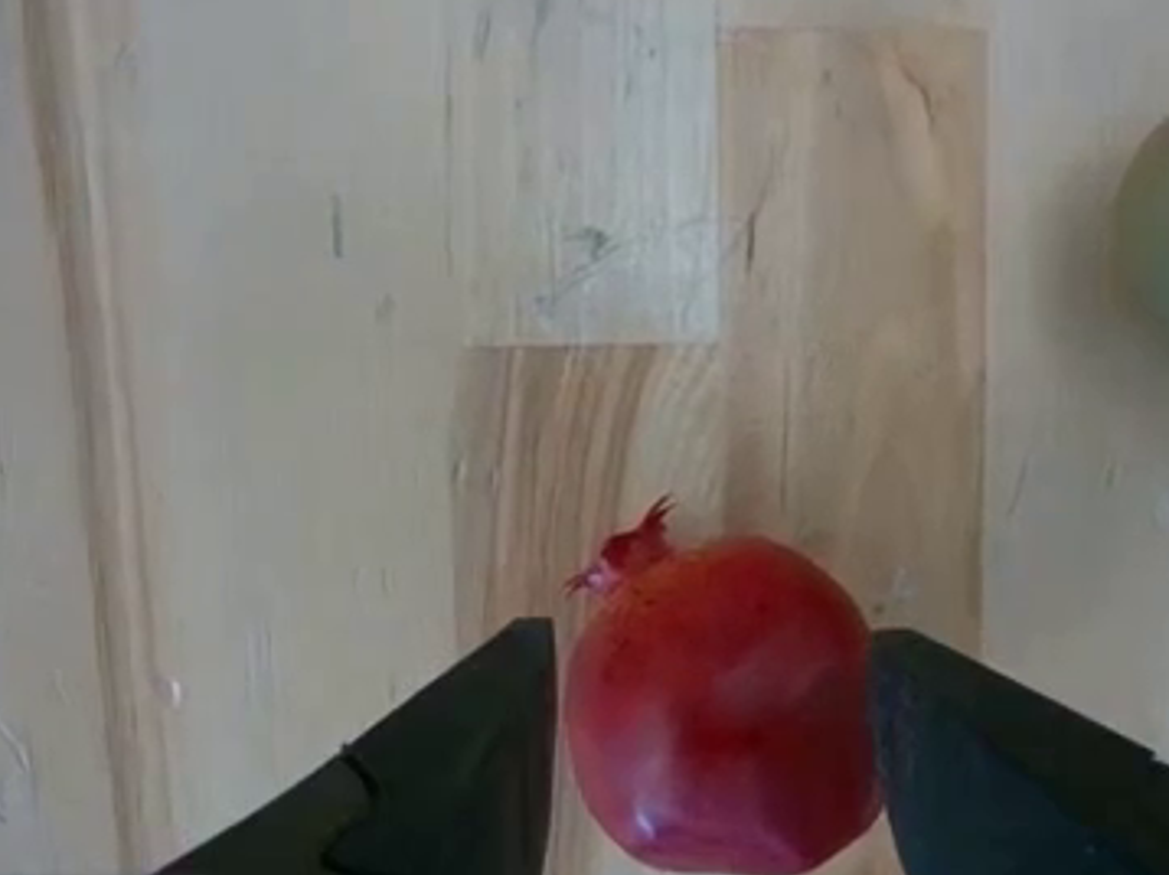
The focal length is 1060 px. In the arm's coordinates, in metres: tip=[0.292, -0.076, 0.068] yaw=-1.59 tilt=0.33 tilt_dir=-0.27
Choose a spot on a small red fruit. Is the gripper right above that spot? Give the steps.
Small red fruit: pixel (716, 667)
Where the gripper would land: (684, 629)
Gap right in the picture ~ 0.003 m
Gap up in the picture ~ -0.004 m
Picture right, in the arm's axes = (cos(yaw), sin(yaw)) = (cos(-1.59), sin(-1.59)) = (-0.019, -1.000)
Picture up, in the arm's axes = (-sin(yaw), cos(yaw)) = (1.000, -0.019)
Move = gap right * picture right + gap up * picture up = 0.003 * (-0.019, -1.000) + (-0.004) * (1.000, -0.019) = (-0.004, -0.003) m
Target = tip + move = (0.292, -0.076) + (-0.004, -0.003) = (0.288, -0.079) m
Distance to move = sqrt((-0.004)**2 + (-0.003)**2) = 0.005 m
Lined up (within 0.02 m)? 0.005 < 0.02, so yes
